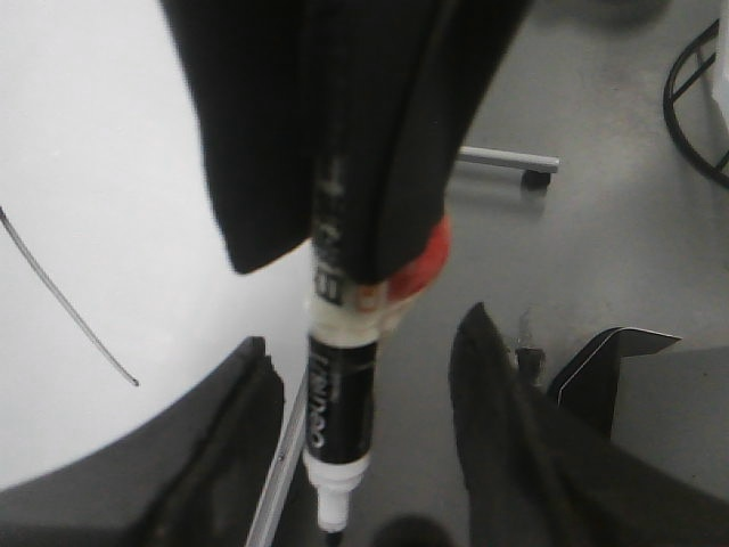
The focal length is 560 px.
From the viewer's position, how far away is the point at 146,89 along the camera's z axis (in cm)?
34.3

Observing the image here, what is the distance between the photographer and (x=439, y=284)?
3.948ft

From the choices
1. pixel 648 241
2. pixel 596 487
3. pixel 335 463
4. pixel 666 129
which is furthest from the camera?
pixel 666 129

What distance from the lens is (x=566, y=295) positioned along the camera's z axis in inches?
44.82

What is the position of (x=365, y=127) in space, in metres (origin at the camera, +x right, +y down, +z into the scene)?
(0.000, -0.015, 0.070)

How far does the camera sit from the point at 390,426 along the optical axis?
1.103 m

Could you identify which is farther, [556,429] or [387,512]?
[387,512]

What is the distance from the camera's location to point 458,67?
7.9 cm

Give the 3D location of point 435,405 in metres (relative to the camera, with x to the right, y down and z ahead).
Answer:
(0.138, 0.308, 1.099)

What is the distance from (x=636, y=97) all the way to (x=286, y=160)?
4.642 ft

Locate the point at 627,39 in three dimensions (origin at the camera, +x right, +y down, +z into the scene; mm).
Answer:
(636, -508, 1369)

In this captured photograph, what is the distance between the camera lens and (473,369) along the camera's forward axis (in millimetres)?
114

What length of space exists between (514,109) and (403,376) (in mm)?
689

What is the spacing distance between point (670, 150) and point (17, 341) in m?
1.286

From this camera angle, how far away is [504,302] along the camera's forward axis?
1.158 metres

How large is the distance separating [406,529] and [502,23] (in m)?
1.087

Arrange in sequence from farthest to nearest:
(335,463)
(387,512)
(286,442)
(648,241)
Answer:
(648,241) > (387,512) > (286,442) > (335,463)

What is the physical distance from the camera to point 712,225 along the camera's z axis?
1141mm

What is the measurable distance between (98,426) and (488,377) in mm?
286

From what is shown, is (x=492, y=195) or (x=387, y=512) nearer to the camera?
(x=387, y=512)

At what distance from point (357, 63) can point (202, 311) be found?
32.0cm

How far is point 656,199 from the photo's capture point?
1189mm

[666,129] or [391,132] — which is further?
[666,129]
